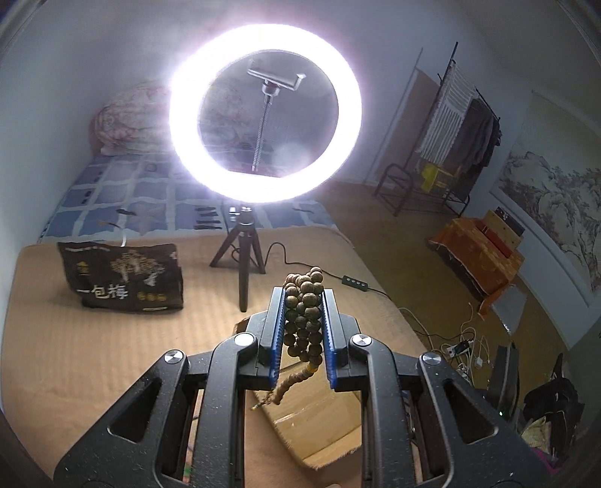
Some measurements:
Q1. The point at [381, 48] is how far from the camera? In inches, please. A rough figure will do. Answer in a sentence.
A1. The z-distance from the camera to the point at [381, 48] is 51in.

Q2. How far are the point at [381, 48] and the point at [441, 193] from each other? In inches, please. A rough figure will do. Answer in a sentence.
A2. The straight-line distance between the point at [381, 48] and the point at [441, 193] is 61in.

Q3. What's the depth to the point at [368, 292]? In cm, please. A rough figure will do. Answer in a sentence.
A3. Looking through the camera, the point at [368, 292] is about 58cm away.

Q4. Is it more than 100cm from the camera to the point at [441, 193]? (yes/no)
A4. yes

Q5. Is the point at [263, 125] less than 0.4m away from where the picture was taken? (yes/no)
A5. yes

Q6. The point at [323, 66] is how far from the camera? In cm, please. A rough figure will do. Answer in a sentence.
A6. The camera sees the point at [323, 66] at a depth of 23cm.

